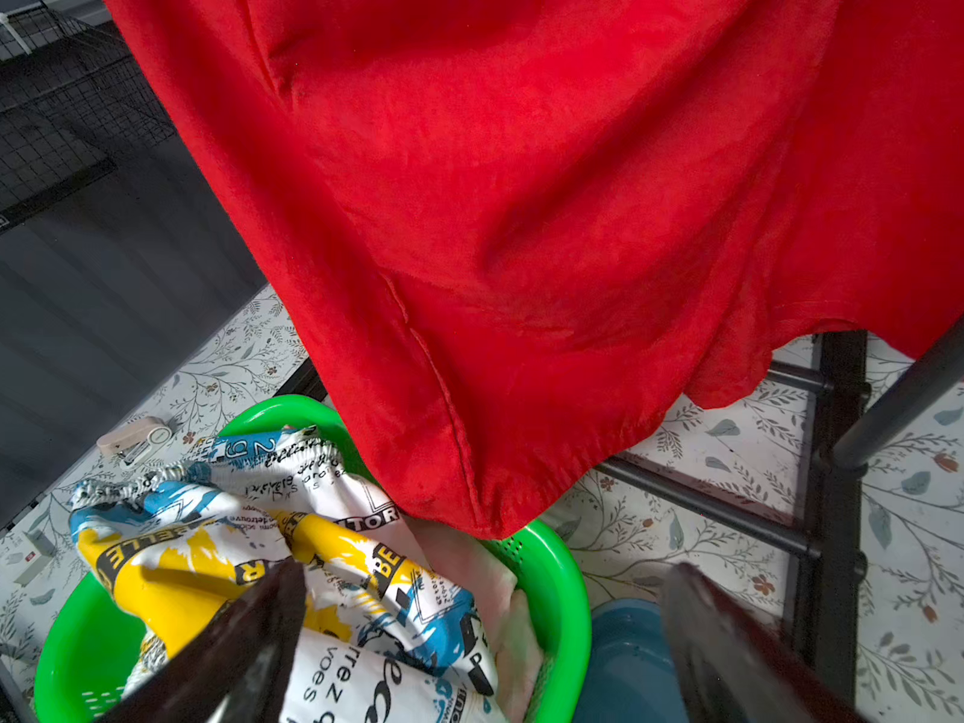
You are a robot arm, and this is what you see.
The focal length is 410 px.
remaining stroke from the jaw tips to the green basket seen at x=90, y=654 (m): 0.119
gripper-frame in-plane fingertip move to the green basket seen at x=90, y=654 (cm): left: 31.0, then down: 24.7
